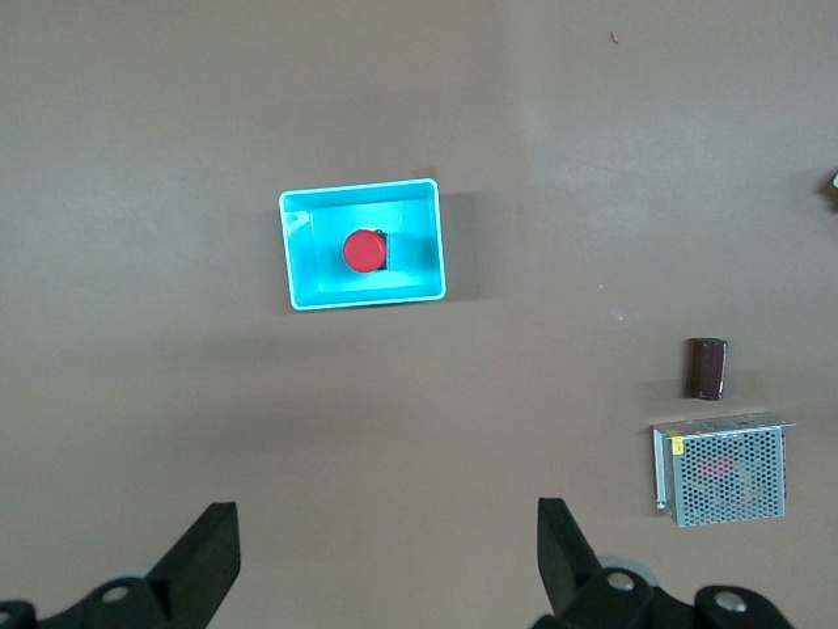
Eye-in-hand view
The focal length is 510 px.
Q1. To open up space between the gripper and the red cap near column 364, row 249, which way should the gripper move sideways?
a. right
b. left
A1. a. right

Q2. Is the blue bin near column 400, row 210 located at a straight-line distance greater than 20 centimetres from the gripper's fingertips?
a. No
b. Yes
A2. b. Yes

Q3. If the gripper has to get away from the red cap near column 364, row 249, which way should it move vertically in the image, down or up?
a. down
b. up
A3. a. down

